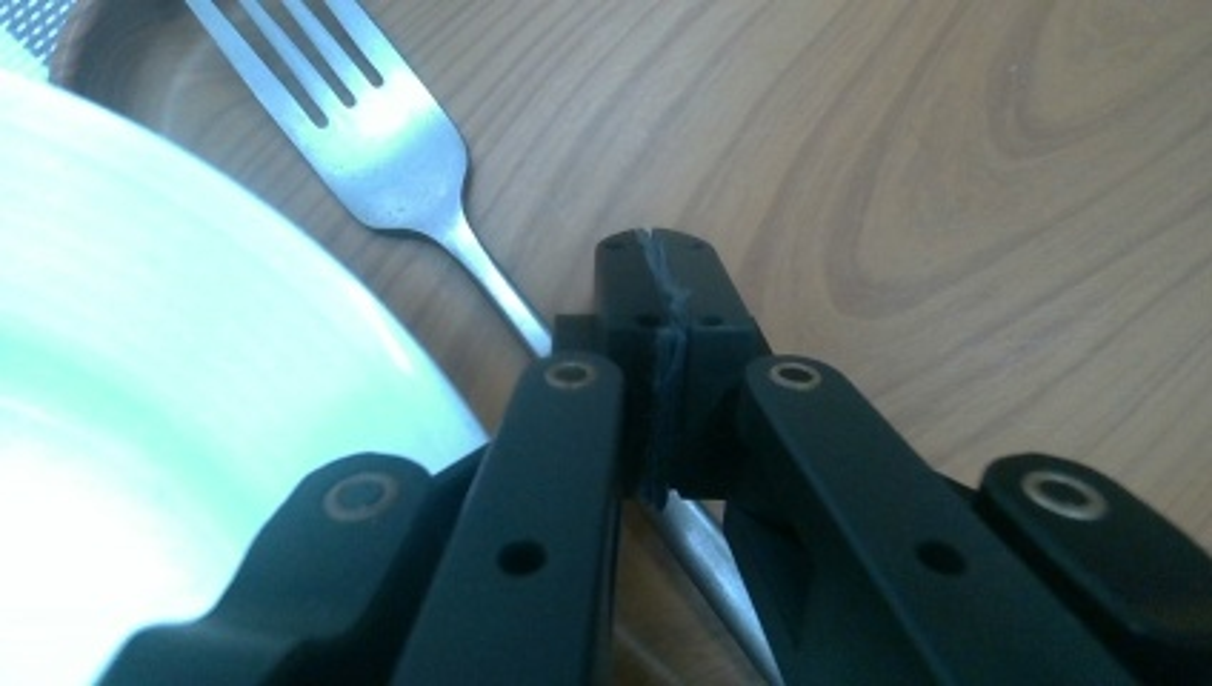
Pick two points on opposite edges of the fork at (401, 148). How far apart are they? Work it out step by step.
True size ≈ 2.3 cm
Endpoints: (341, 198), (445, 113)
Size in the image = √((445 − 341)² + (198 − 113)²) = 134 px
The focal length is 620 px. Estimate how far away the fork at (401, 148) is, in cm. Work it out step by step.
Depth = focal length × true size / size in the image = 620 × 2.3 / 134 = 10.6 cm
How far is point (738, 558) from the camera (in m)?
0.09
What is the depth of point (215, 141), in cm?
10.4
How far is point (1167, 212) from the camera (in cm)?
12.3
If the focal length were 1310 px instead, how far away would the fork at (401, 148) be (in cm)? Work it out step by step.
Depth = focal length × true size / size in the image = 1310 × 2.3 / 134 = 22.5 cm
